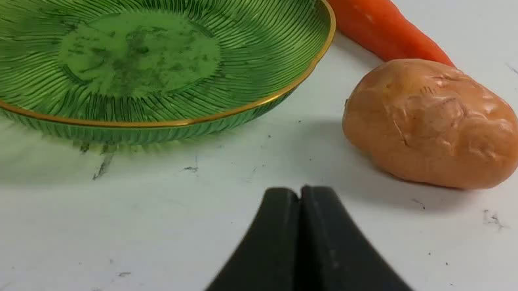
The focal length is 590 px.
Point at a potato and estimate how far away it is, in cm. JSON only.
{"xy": [432, 126], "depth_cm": 29.9}
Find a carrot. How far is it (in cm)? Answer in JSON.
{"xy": [374, 25], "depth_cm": 43.0}
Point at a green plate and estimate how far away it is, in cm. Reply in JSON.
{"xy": [128, 35], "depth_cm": 42.0}
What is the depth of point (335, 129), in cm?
36.8
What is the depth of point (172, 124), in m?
0.293
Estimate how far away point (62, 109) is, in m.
0.345
